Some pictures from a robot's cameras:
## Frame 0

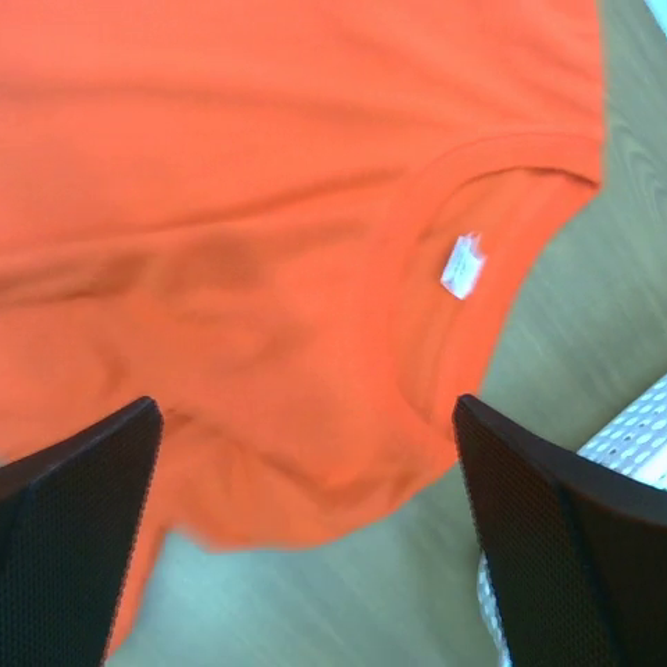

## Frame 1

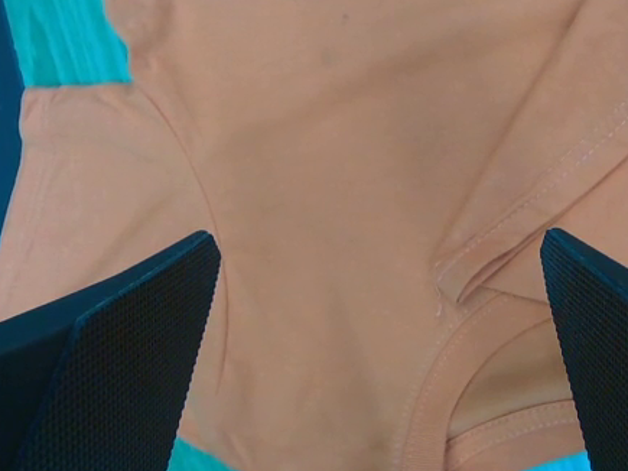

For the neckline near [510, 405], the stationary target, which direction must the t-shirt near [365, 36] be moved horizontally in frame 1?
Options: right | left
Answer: right
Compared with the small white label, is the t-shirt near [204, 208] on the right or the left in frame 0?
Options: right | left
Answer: left
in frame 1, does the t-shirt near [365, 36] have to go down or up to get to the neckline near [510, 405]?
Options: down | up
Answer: down
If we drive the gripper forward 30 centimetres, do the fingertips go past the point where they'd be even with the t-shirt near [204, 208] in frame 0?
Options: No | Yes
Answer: Yes
